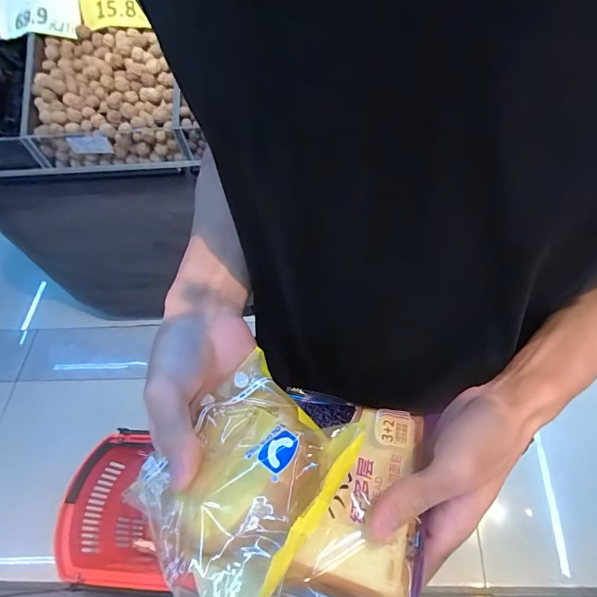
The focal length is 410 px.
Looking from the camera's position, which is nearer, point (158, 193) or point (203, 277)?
point (203, 277)

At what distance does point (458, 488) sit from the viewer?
0.21m

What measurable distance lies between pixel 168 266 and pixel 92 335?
2.056 ft

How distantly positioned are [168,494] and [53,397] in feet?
5.60

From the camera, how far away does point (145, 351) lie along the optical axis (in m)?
1.68

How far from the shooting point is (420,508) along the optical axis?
217mm

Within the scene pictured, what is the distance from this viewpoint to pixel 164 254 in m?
1.18

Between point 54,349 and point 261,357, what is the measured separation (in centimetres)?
157.5

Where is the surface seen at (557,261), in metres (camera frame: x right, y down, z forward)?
(0.164, -0.022, 0.244)

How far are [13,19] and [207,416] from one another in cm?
123.6

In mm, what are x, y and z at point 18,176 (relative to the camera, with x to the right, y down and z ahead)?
(-648, -275, 1070)

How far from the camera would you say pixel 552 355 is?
26.3 centimetres

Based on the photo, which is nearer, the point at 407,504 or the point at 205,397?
the point at 407,504

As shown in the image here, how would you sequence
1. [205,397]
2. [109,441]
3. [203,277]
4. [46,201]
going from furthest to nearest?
[46,201] > [109,441] > [203,277] > [205,397]

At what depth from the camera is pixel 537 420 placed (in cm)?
23.5

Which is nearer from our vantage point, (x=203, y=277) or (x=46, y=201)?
(x=203, y=277)

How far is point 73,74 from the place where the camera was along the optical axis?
1045 mm

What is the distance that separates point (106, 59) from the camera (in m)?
1.05

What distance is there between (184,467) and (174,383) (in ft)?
0.17

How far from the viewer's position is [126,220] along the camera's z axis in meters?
1.11

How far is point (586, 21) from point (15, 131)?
3.829ft

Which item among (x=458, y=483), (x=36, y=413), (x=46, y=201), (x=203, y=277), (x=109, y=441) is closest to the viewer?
(x=458, y=483)

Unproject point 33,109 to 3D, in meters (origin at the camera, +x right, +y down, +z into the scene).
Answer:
(-0.582, -0.411, 1.029)
